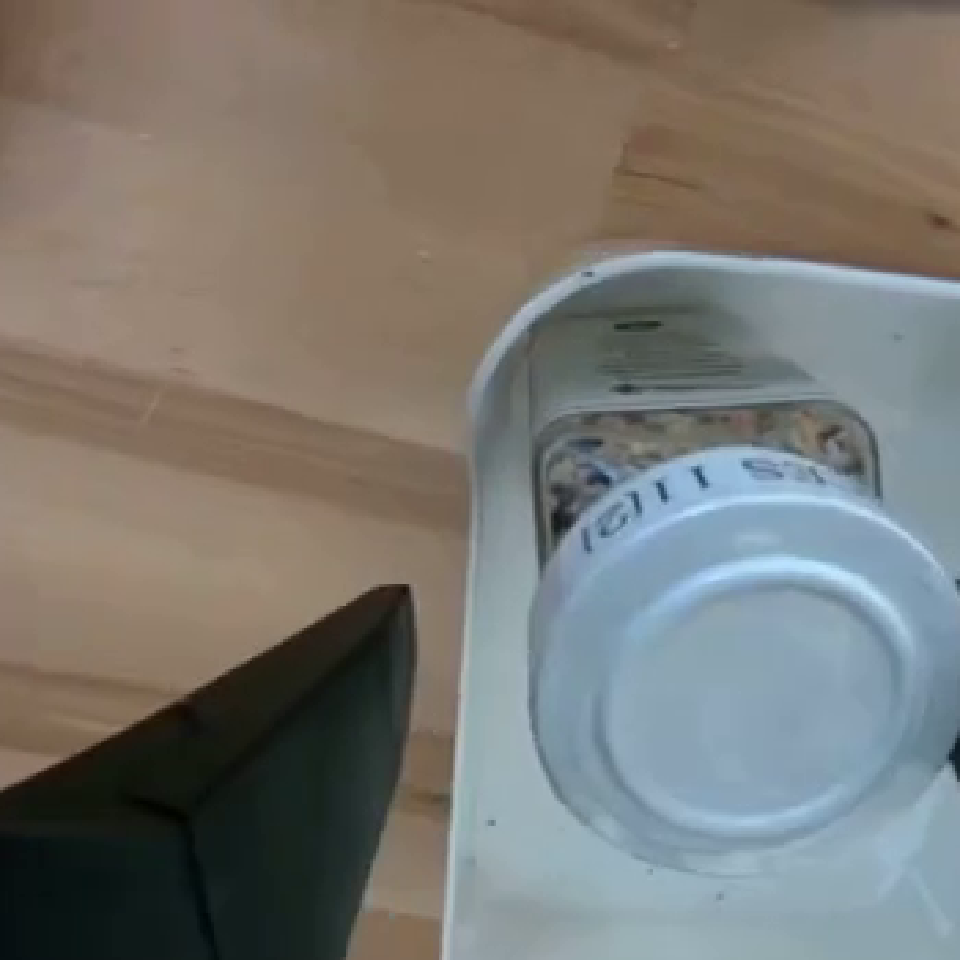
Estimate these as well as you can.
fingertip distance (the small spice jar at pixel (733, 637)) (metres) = 0.024
